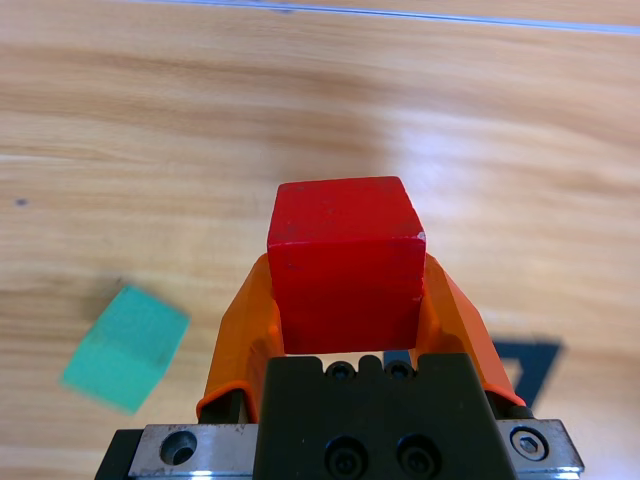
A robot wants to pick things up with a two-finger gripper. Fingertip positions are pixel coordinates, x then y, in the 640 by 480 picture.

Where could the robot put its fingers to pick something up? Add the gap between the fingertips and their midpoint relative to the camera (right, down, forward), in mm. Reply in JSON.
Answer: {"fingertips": [[82, 307], [188, 361]], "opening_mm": 63, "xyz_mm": [-99, 50, 214]}

